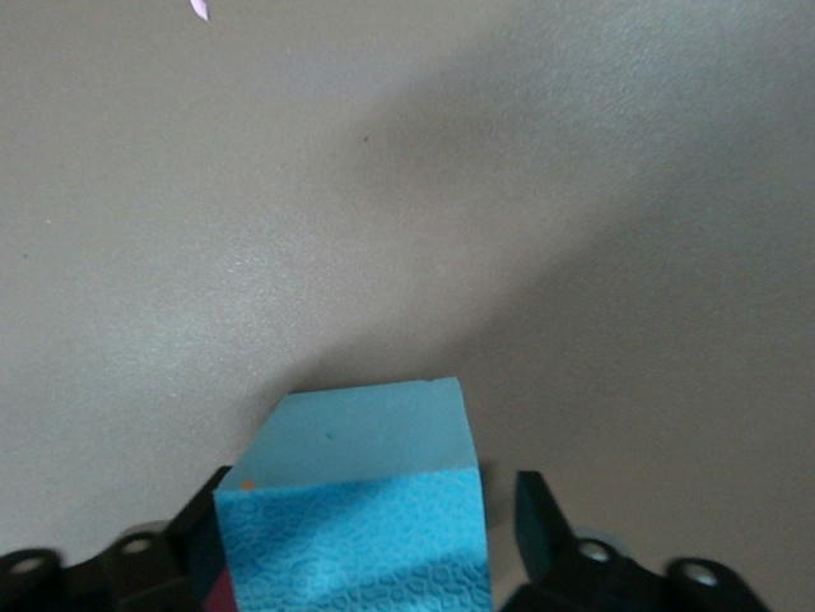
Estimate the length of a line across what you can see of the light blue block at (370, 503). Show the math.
Physical span ≈ 5.8 cm
Edges: (217, 519), (481, 493)
Apparent span = sqrt((481 - 217)^2 + (519 - 493)^2) = 265 px
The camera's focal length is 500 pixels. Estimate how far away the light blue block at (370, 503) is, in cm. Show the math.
Depth = focal length * physical span / apparent span = 500 * 5.8 / 265 = 10.9 cm
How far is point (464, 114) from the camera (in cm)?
15.0
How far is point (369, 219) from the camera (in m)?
0.16
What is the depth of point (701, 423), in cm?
16.6
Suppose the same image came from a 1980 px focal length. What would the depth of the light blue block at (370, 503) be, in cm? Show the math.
Depth = focal length * physical span / apparent span = 1980 * 5.8 / 265 = 43.3 cm
